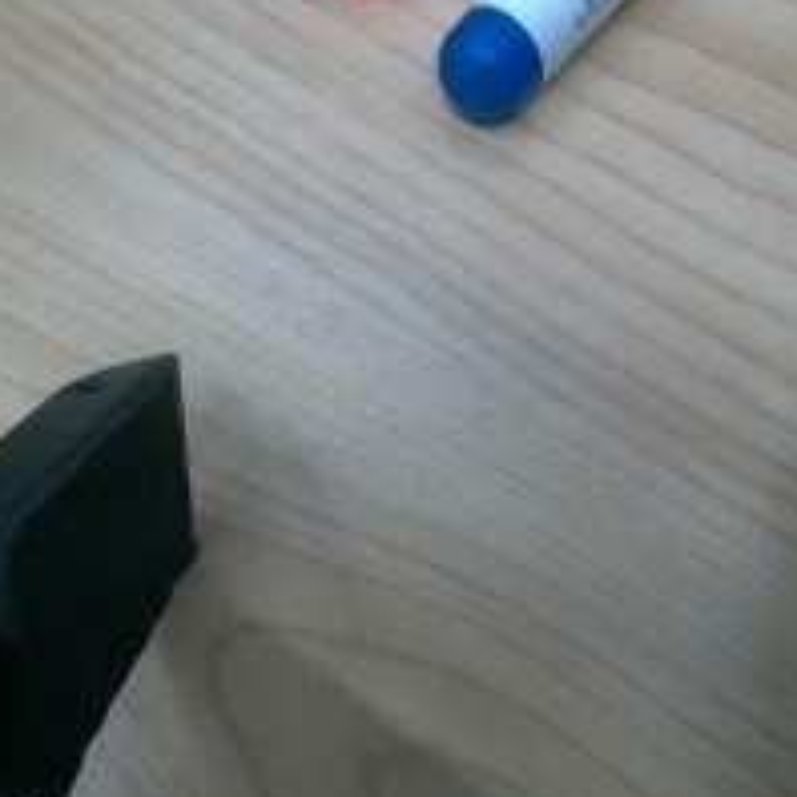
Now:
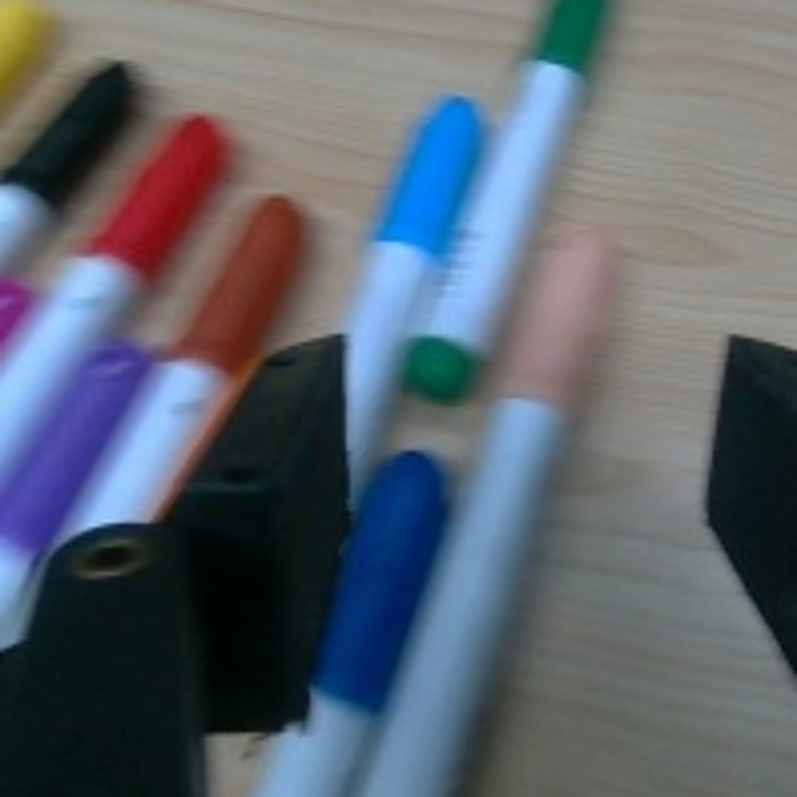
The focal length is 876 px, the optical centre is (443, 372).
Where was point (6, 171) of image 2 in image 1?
out of view
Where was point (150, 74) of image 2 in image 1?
out of view
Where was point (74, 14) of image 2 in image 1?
out of view
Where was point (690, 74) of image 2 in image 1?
out of view
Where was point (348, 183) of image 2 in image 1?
out of view
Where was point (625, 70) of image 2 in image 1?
out of view
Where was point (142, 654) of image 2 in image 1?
on the gripper
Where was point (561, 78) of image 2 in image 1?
out of view
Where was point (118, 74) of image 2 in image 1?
out of view
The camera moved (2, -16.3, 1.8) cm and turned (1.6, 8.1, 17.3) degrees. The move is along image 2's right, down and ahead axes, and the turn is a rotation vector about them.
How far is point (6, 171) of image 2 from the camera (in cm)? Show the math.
In image 1: out of view, so can't triangulate
Depth by eye ≈ 19.6 cm
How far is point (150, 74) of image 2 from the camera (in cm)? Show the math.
In image 1: out of view, so can't triangulate
Depth by eye ≈ 23.1 cm
